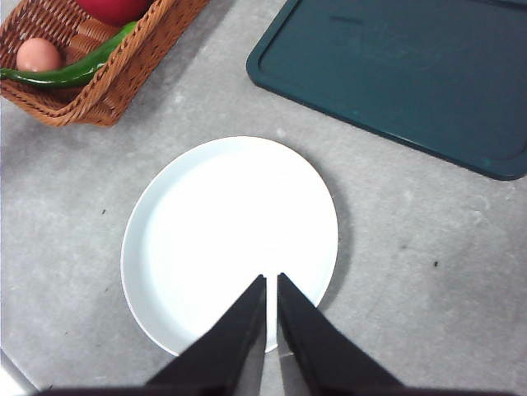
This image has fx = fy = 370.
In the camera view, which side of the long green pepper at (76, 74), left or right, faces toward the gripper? right
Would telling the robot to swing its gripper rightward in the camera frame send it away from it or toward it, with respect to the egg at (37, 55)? away from it
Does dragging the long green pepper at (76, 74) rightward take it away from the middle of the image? no
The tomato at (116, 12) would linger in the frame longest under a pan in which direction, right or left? left
